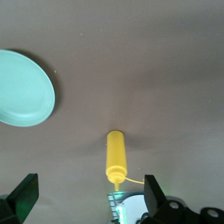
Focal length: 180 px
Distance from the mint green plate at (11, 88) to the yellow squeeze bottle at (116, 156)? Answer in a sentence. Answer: distance from the yellow squeeze bottle at (116, 156) to the mint green plate at (11, 88) is roughly 30.9 cm
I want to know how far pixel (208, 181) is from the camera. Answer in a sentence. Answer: As far as I can tell, pixel (208, 181) is 64.5 cm from the camera.
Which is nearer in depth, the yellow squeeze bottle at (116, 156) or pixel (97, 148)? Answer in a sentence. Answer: In this photo, of the yellow squeeze bottle at (116, 156) and pixel (97, 148), the one closer to the camera is the yellow squeeze bottle at (116, 156).
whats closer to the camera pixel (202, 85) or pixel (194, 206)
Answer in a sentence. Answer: Out of pixel (202, 85) and pixel (194, 206), closest to the camera is pixel (202, 85).
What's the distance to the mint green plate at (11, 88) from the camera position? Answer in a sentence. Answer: Relative to the camera, the mint green plate at (11, 88) sits at a depth of 43.7 cm.
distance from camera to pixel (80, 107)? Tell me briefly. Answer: The depth of pixel (80, 107) is 47.5 cm.
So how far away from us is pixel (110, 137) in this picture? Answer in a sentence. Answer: Seen from the camera, pixel (110, 137) lies at a depth of 49.9 cm.
